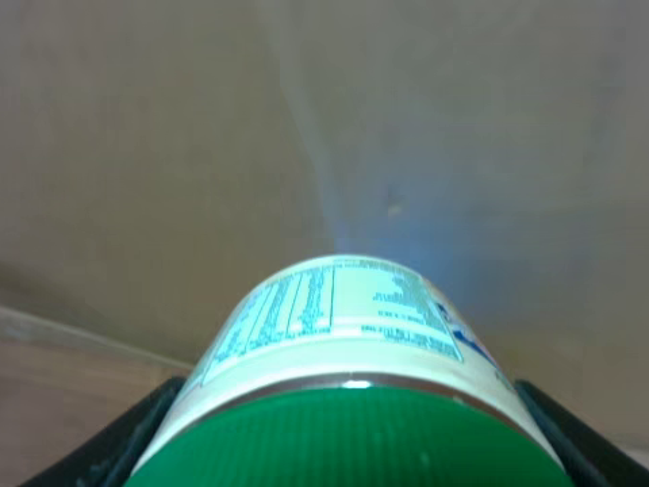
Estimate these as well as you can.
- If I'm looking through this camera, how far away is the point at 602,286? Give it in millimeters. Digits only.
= 233
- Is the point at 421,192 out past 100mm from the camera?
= yes
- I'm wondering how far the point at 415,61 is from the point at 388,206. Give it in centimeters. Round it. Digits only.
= 9
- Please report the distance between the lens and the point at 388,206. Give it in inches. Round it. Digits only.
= 10
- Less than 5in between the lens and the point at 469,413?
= yes
